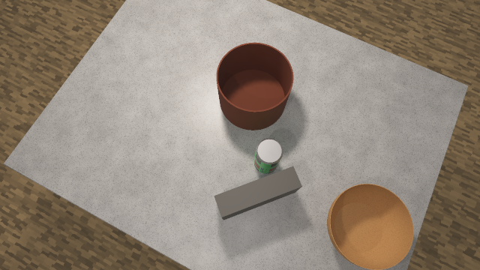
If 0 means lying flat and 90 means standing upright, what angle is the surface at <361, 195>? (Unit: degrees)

56

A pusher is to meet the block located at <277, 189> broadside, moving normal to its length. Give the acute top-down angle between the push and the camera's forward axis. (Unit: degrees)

21

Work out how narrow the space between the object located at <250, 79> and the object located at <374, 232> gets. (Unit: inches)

10

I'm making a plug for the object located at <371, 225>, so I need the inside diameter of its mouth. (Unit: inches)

8

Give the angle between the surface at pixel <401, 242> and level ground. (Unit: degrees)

76

